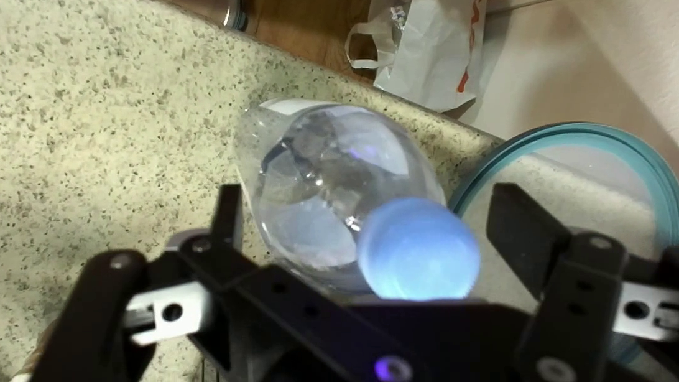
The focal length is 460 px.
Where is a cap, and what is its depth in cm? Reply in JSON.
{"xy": [420, 248], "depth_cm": 12.5}
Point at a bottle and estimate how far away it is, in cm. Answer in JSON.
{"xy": [312, 183], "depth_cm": 17.6}
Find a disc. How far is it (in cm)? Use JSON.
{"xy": [579, 136], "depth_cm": 40.4}
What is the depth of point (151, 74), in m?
0.342
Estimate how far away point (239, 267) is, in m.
0.106
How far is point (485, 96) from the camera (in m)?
1.020
